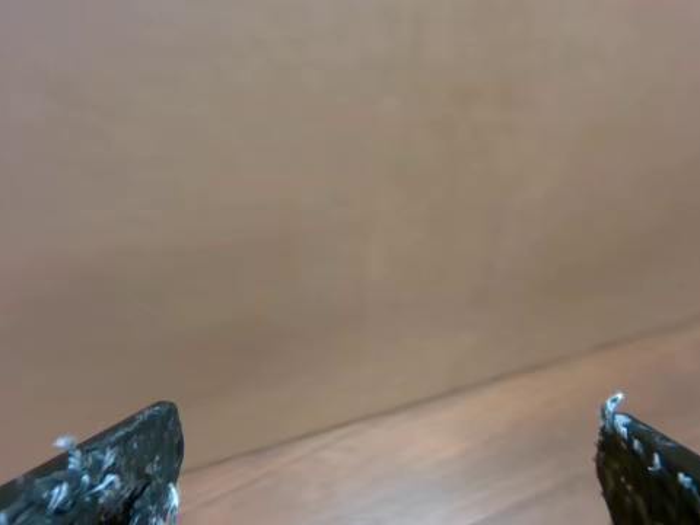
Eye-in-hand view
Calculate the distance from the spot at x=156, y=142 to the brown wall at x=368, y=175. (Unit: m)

Somewhere around 0.154 meters.

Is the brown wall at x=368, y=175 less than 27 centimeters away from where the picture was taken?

Nope.

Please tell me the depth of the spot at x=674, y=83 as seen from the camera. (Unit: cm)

It's about 41.2 centimeters away.

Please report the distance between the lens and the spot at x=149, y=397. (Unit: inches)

That's 18.8 inches.

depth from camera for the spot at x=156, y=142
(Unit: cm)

32.1 centimeters from the camera.

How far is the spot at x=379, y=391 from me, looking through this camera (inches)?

The spot at x=379, y=391 sits about 23.4 inches away.

